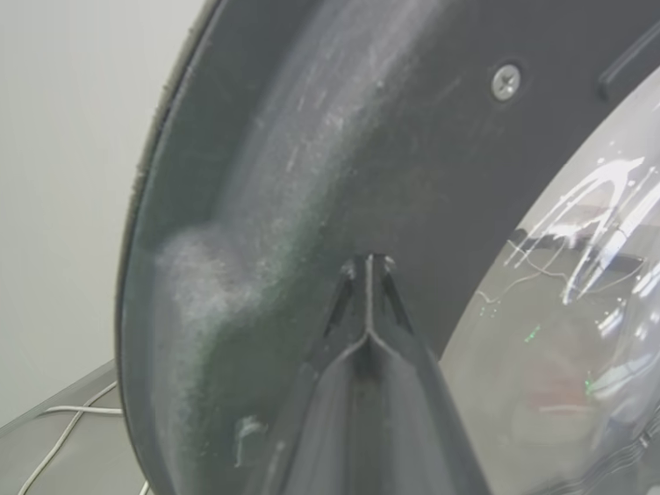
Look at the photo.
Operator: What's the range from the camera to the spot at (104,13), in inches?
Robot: The camera is 22.9 inches from the spot at (104,13).
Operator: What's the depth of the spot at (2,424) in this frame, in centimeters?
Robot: About 77.4 centimeters.
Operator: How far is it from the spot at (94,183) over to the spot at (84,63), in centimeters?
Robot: approx 17.1 centimeters
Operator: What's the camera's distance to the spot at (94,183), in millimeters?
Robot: That's 677 millimeters.
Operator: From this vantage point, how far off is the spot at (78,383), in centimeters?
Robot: Roughly 82.2 centimeters.
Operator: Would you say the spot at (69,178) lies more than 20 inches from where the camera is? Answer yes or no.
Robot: Yes
